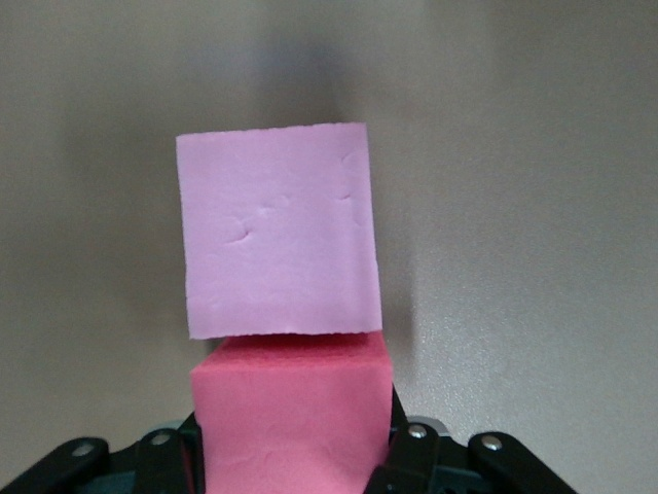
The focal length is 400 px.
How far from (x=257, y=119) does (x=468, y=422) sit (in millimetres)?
163

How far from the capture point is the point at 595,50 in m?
0.17

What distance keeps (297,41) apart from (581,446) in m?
0.22

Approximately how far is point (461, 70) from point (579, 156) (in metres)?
0.06

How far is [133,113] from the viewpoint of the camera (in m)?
0.18

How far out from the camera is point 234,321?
0.379ft

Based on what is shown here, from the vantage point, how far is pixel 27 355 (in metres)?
0.18

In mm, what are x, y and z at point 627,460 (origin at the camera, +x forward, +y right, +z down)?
(169, 127, 91)

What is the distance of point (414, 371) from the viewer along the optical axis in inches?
6.86

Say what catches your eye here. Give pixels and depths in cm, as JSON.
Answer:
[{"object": "red block", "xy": [293, 412], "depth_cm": 11.4}]

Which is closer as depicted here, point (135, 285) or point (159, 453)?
point (159, 453)

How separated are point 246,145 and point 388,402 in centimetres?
8.5

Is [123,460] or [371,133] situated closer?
[123,460]

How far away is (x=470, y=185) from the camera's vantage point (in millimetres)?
174

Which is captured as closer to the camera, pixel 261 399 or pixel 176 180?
pixel 261 399

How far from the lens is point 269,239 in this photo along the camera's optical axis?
0.12 meters

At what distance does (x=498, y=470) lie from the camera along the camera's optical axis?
0.314ft

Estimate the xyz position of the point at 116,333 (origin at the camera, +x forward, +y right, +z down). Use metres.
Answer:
(0.181, -0.098, 0.039)
